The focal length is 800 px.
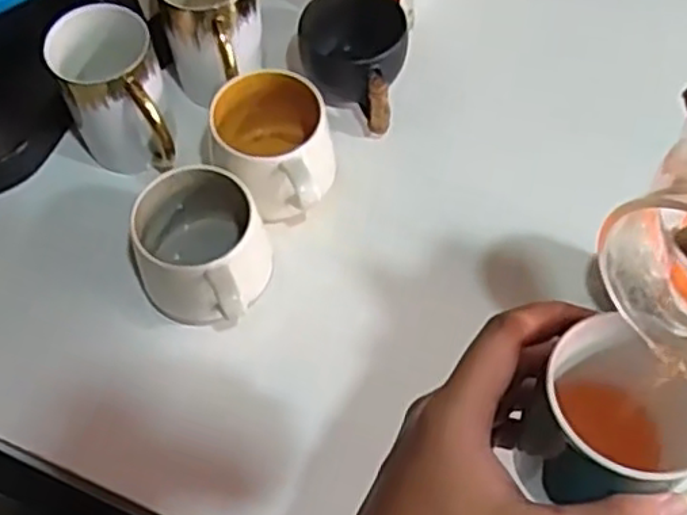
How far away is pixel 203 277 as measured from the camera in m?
0.489

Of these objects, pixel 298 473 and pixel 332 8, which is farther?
pixel 332 8

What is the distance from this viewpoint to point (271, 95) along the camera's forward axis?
602 mm

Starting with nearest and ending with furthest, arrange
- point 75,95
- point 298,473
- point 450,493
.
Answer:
point 450,493 < point 298,473 < point 75,95

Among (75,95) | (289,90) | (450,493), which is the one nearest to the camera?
(450,493)

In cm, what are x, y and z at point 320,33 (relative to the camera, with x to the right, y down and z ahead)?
(-1.9, -17.1, 62.8)

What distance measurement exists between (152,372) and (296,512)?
139 mm

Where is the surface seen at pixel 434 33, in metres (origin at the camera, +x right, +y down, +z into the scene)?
(0.072, -0.179, 0.663)

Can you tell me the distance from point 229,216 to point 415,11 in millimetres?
247

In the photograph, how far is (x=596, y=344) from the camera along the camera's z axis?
310mm

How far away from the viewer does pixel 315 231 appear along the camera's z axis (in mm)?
588

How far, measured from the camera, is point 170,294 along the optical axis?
50.4cm

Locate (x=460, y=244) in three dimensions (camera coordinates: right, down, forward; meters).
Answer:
(0.080, -0.008, 0.560)

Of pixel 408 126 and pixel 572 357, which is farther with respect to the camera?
pixel 408 126

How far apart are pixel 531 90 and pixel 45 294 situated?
39.9cm

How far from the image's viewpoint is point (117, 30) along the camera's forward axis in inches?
23.17

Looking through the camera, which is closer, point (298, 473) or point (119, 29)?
point (298, 473)

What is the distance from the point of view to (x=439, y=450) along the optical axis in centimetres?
29.2

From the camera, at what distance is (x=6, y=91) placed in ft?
1.985

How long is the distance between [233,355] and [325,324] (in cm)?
6.7

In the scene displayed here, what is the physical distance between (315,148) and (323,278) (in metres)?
0.092

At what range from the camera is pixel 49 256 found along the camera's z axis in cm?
59.7

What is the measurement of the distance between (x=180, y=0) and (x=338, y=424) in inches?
13.00
